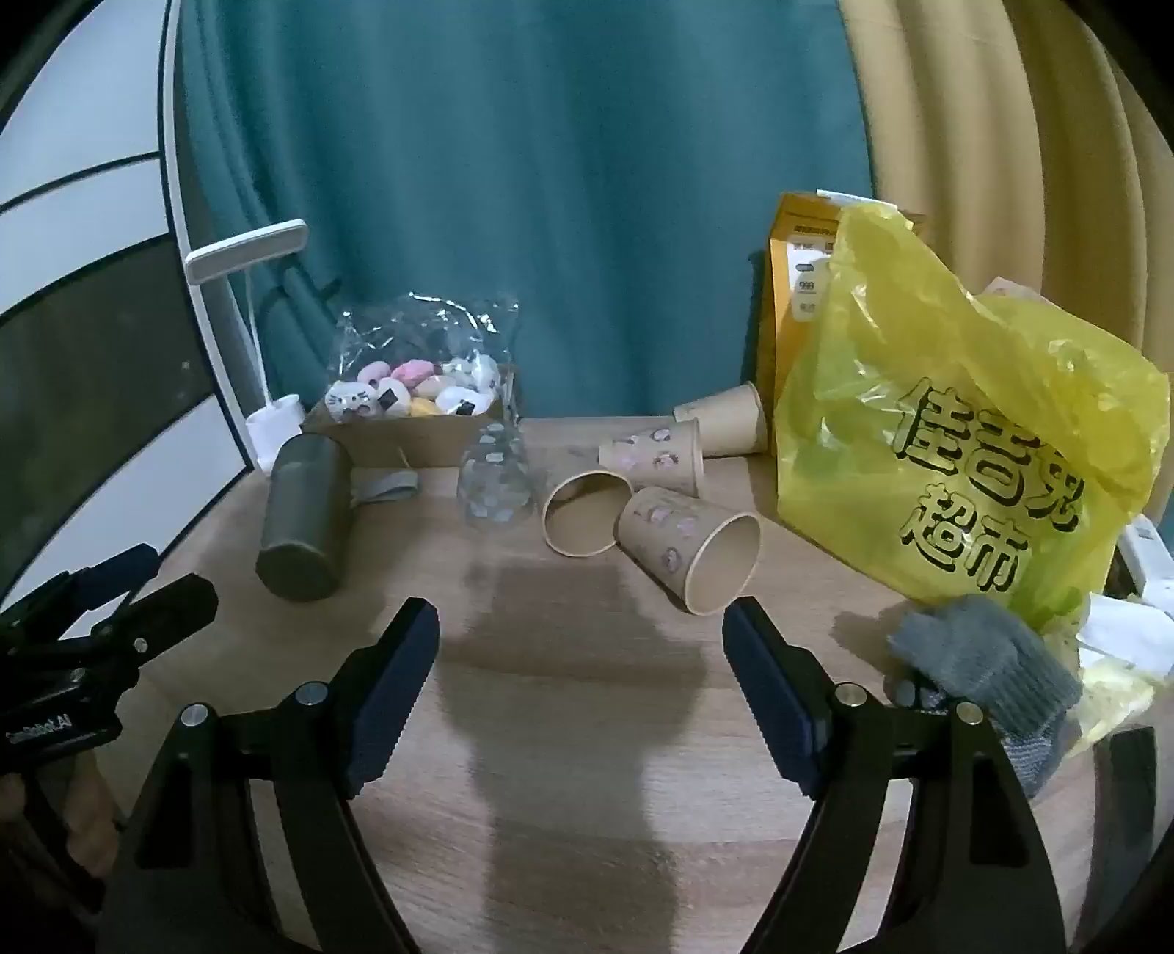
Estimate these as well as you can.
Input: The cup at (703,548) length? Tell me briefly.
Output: 9.9 centimeters or so.
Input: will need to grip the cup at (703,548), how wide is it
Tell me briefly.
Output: Maybe 6.1 centimeters.
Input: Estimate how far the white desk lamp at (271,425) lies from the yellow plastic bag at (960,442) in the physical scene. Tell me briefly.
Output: roughly 73.6 centimeters
